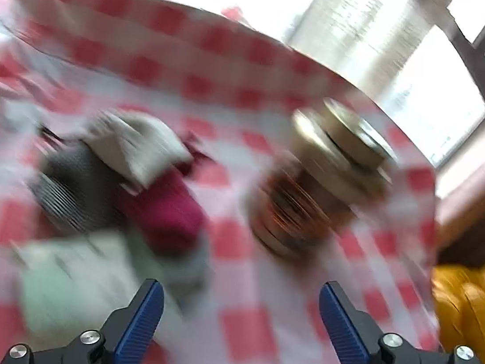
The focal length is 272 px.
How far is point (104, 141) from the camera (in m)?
0.200
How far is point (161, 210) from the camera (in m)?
0.199
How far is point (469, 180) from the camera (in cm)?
82.5
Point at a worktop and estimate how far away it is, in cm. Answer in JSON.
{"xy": [289, 327], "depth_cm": 24.9}
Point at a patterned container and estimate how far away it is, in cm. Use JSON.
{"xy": [316, 190], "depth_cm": 24.7}
